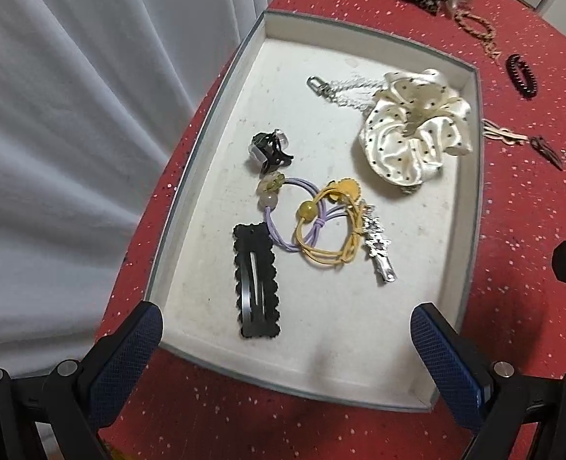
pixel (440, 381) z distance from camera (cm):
8.2
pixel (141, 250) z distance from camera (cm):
22.6
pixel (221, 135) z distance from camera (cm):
23.2
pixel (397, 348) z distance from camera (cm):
20.0
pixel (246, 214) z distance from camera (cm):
22.1
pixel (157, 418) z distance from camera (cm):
19.8
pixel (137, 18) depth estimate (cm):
30.4
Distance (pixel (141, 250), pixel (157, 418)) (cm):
14.3
